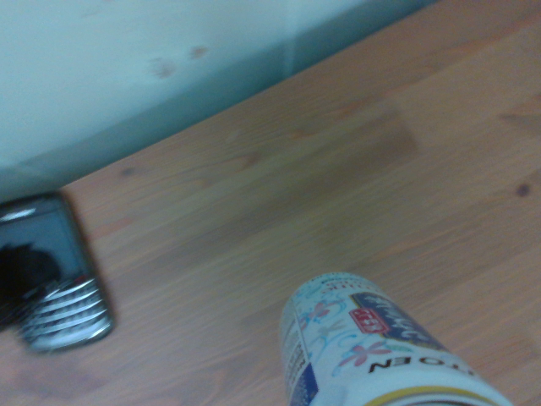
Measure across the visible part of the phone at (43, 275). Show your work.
True size: about 10.8 cm
Edge pixels: (23, 199), (64, 350)
Size in pixels = sqrt((64 - 23)^2 + (350 - 199)^2) = 156 px
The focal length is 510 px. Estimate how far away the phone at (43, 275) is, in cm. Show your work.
Depth = focal length * true size / size in pixels = 510 * 10.8 / 156 = 35.3 cm
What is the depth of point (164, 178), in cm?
36.0
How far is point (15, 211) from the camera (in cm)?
36.2
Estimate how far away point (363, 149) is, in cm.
35.8
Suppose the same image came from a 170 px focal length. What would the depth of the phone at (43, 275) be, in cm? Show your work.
Depth = focal length * true size / size in pixels = 170 * 10.8 / 156 = 11.8 cm
